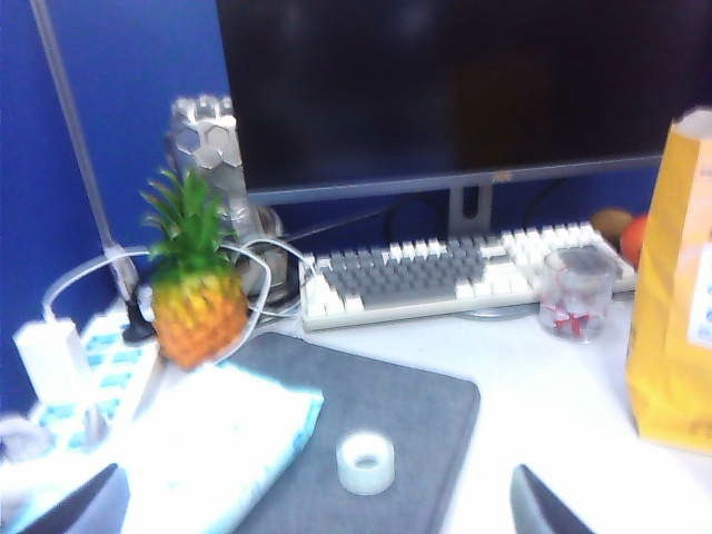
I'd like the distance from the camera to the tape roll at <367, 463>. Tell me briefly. In this image, the depth of the tape roll at <367, 463> is roughly 40.1cm.
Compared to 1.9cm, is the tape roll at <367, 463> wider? Yes
